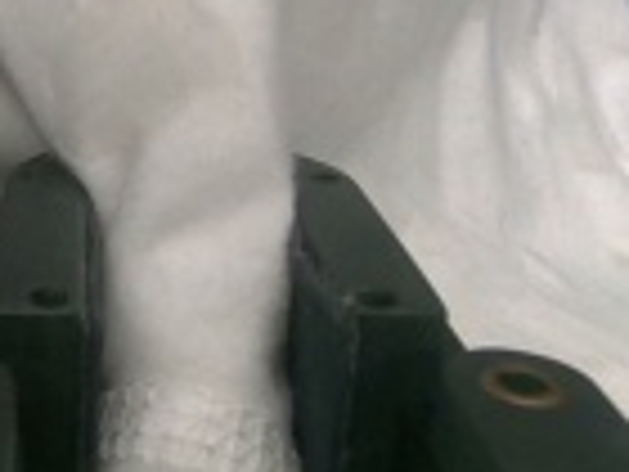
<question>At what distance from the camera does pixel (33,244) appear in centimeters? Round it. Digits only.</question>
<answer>9</answer>
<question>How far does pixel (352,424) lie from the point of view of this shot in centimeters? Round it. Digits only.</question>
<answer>8</answer>
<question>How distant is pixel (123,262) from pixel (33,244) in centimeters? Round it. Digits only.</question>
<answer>1</answer>
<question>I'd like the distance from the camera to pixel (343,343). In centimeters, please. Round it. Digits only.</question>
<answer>8</answer>
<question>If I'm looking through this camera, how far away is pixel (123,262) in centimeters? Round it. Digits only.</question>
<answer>9</answer>
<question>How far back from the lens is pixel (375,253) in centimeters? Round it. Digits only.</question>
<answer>9</answer>
